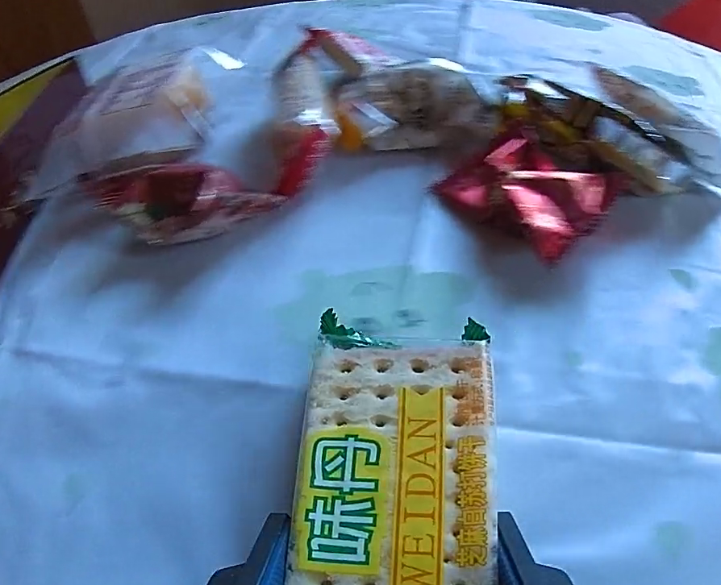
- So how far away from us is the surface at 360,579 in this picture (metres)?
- around 0.090 metres
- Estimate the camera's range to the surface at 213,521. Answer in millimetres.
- around 121 millimetres
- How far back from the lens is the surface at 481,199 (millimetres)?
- around 187 millimetres
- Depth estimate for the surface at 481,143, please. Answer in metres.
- around 0.222 metres
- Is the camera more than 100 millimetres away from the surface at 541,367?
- yes
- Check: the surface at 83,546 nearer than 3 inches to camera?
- no
